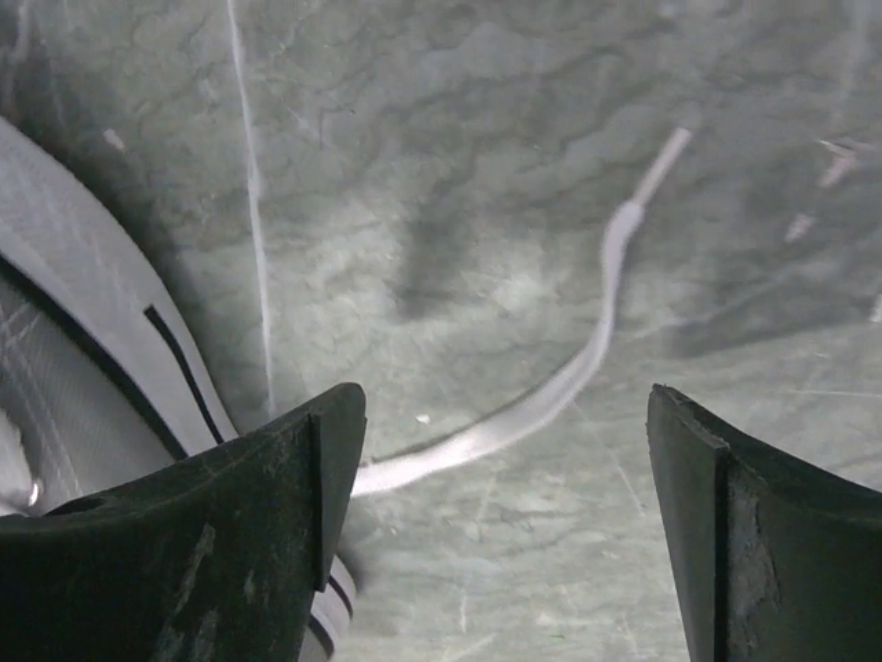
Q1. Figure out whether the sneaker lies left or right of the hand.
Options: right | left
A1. left

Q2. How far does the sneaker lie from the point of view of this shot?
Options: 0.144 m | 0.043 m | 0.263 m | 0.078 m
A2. 0.144 m

